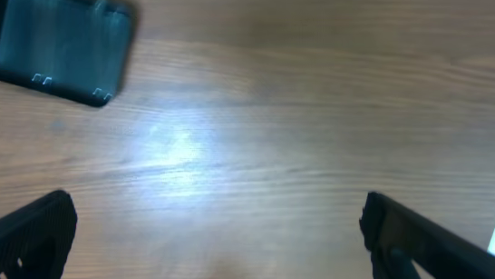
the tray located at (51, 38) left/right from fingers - Left: 8.9 inches
